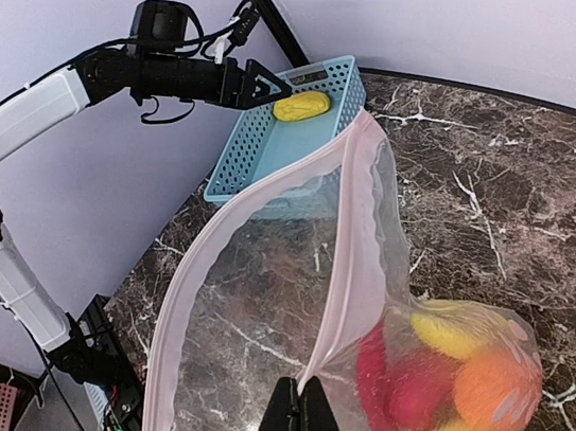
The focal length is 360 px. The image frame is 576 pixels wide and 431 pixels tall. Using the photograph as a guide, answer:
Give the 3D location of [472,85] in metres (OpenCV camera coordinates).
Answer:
(0.310, -0.219, 0.530)

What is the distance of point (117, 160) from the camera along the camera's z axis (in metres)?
0.652

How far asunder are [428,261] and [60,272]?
677 millimetres

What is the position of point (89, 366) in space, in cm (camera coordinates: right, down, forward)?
(-31.3, 24.0, 48.2)

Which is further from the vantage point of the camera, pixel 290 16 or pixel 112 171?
pixel 290 16

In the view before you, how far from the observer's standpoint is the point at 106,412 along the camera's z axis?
0.513 metres

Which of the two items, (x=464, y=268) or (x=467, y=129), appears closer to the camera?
(x=464, y=268)

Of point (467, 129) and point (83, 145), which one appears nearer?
point (467, 129)

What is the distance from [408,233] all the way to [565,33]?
0.355m

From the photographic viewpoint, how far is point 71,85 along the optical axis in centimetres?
34.7

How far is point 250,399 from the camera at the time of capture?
0.436 metres

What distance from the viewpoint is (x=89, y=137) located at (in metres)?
0.601

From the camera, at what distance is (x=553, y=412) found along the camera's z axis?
0.250 meters

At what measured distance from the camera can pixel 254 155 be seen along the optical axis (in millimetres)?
658

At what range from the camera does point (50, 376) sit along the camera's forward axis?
2.107ft

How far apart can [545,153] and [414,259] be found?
236mm

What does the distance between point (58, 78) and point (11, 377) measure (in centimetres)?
68.3
